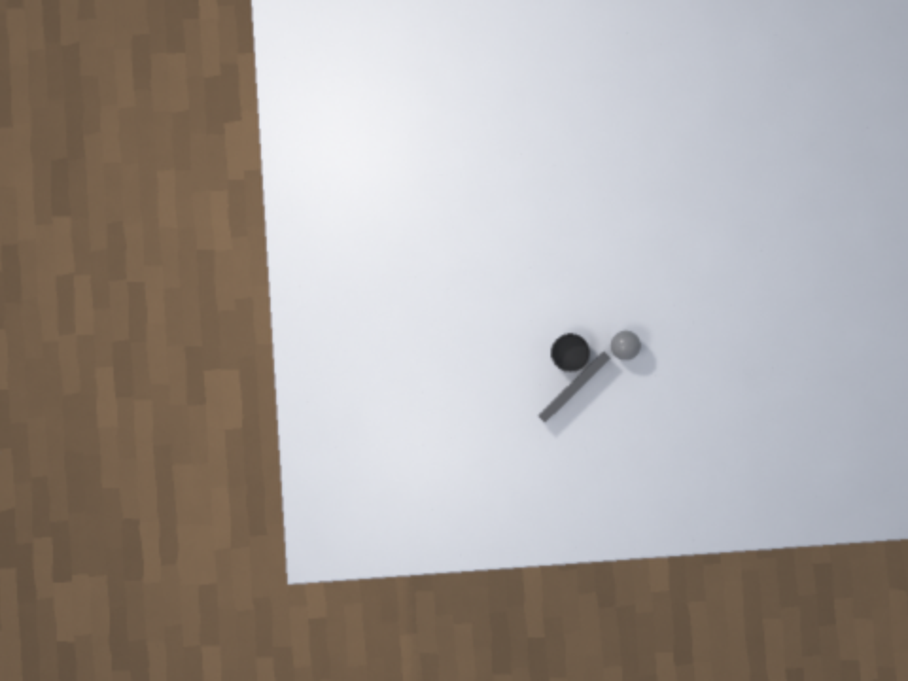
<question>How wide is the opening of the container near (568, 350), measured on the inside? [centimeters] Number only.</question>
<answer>4.7</answer>
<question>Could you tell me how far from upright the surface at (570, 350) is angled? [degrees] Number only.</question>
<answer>89</answer>
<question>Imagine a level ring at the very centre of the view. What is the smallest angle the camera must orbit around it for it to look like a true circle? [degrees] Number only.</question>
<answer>5</answer>
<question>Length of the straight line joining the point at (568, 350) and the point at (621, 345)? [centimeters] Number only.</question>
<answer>7.4</answer>
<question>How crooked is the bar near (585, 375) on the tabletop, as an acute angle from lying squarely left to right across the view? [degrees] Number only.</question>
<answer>44</answer>
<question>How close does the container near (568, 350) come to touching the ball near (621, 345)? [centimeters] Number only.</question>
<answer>2.8</answer>
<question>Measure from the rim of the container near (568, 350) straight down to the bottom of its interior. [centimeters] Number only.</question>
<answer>2.1</answer>
